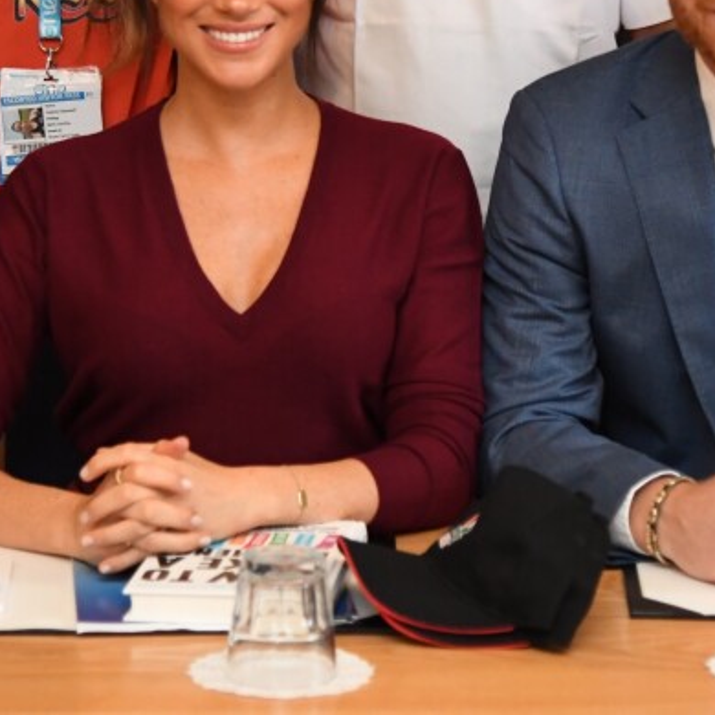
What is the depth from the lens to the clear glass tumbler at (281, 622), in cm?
172.6
